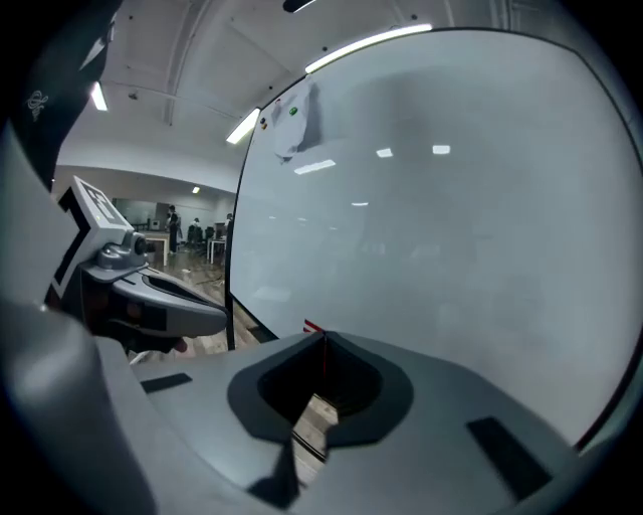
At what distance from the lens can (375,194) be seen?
0.224m

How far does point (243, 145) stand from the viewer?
2961 millimetres

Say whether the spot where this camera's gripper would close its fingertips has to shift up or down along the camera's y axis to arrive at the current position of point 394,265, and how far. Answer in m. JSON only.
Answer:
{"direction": "up", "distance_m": 0.043}

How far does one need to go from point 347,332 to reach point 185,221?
539.1cm

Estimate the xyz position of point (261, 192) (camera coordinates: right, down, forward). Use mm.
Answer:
(-203, -210, 443)

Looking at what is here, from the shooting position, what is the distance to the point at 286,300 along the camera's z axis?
353 mm

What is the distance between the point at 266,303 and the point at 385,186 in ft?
1.334

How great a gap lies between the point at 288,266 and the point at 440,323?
1.015 ft

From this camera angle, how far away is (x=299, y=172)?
0.334 metres

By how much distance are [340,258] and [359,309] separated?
93 mm

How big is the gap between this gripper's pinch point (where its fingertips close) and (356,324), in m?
0.158

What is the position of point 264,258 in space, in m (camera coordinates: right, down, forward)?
(-0.173, -0.001, 0.418)

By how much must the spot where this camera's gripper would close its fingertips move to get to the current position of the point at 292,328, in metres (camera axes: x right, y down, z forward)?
(-0.070, 0.114, 0.233)

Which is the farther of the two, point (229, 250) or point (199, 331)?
point (229, 250)

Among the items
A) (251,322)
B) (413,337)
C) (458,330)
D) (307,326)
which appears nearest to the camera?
(458,330)

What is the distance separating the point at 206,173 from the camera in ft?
8.873

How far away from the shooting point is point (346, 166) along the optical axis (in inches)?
10.10

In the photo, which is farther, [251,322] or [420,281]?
[251,322]

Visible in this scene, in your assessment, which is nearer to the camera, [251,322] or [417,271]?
[417,271]

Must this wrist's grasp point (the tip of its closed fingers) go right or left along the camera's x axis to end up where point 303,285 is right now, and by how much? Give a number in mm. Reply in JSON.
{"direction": "left", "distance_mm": 38}

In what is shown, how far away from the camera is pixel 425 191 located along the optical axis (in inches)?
6.99

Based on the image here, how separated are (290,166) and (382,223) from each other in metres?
0.293

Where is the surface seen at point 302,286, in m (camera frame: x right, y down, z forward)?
(-0.048, 0.060, 0.320)

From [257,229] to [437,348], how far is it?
0.510 m

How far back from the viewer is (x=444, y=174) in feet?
0.523

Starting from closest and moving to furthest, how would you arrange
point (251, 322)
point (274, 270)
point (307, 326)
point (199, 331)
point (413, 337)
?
1. point (199, 331)
2. point (413, 337)
3. point (307, 326)
4. point (274, 270)
5. point (251, 322)

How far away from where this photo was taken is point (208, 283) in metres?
2.602
